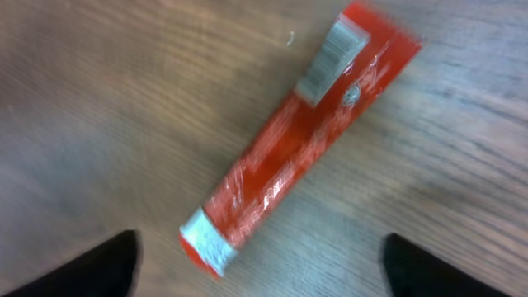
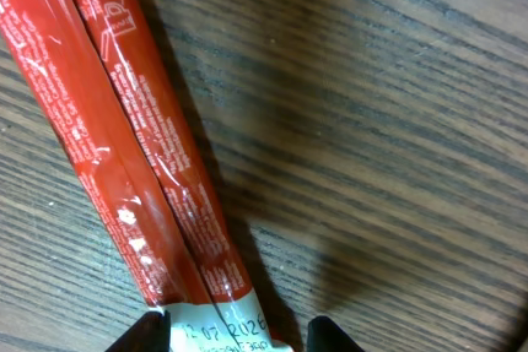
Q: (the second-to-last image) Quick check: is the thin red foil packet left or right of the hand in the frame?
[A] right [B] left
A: [A] right
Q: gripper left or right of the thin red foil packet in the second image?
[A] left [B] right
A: [B] right
